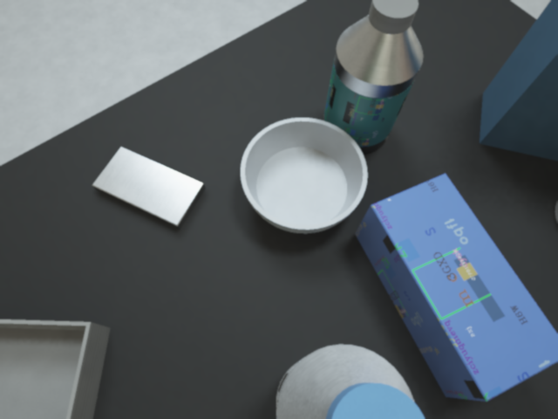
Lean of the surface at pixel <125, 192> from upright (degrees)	90
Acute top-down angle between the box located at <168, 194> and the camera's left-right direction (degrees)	26
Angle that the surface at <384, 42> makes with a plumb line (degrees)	36
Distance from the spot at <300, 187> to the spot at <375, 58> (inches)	4.9
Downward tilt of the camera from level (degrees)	67
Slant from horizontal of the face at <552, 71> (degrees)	90
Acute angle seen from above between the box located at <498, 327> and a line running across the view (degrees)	66
